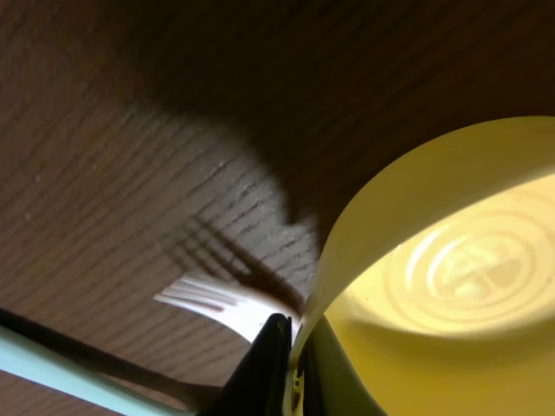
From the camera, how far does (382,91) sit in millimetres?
89

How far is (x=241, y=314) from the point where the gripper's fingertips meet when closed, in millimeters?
43

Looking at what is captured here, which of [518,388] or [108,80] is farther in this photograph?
[518,388]

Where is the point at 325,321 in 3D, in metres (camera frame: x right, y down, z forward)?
(0.011, 0.026, 0.086)

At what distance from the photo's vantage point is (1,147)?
4.22 inches

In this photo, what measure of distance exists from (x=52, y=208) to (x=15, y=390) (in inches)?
4.36

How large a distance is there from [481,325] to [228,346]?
9.3cm

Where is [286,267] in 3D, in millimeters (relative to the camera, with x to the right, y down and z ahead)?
(3, 19, 121)

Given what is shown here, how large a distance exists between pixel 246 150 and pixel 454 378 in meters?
0.109

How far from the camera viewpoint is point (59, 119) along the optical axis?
0.101 m

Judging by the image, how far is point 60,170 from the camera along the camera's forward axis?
10.9cm

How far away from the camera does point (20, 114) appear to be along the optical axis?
10.1cm

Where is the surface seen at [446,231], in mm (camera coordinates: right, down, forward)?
(50, 7, 109)

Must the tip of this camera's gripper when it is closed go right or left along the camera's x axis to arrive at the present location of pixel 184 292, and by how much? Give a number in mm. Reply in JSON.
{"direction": "left", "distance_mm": 36}

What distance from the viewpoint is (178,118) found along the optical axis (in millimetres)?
98

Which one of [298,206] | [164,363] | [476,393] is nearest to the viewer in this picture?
[298,206]

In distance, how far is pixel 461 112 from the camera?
9.0cm

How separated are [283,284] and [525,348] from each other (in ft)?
0.296

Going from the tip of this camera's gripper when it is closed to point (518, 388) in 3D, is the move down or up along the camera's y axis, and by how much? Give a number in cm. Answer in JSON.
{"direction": "down", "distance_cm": 2.9}

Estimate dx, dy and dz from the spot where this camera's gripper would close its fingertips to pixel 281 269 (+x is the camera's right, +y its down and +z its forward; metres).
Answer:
(-0.002, -0.014, 0.027)

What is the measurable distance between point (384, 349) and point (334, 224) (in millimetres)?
54

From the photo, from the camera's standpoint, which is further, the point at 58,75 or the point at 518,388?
the point at 518,388

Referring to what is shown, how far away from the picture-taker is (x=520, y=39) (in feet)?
0.264

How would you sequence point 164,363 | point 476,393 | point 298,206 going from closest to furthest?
point 298,206 < point 476,393 < point 164,363

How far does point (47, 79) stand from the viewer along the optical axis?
0.096 m
